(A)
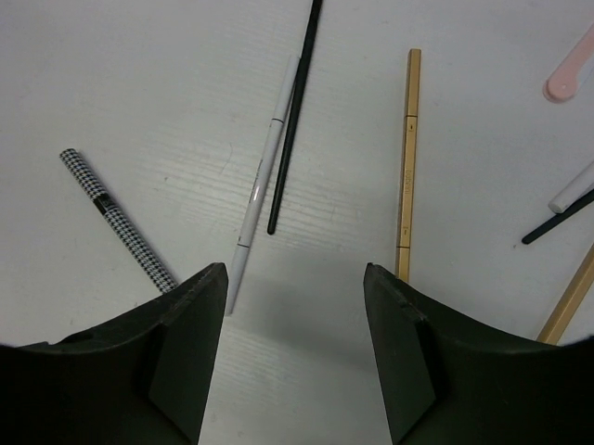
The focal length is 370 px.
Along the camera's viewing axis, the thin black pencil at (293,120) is 0.207 meters out.
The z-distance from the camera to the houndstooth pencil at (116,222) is 0.203 meters.
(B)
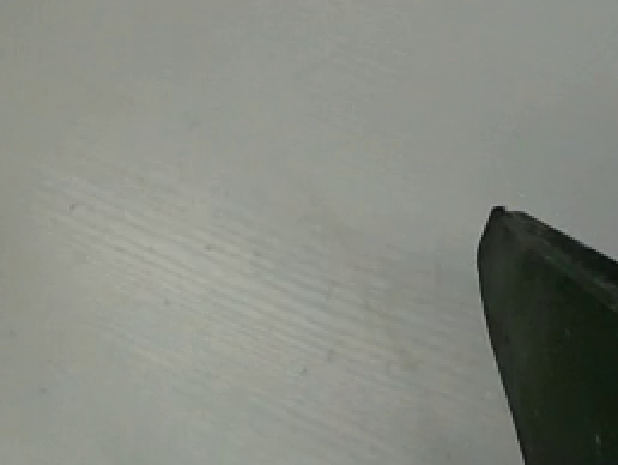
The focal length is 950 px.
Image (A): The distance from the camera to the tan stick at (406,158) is 0.201 meters.
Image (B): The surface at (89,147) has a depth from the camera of 0.347 meters.
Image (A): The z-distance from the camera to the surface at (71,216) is 0.212 meters.
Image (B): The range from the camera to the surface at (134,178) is 0.342 meters.
